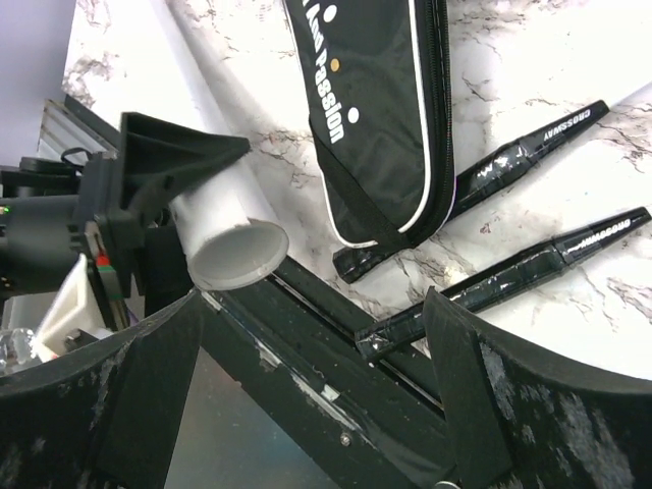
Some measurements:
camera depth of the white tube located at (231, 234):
253 mm.
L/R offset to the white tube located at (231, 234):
Left by 54 mm.
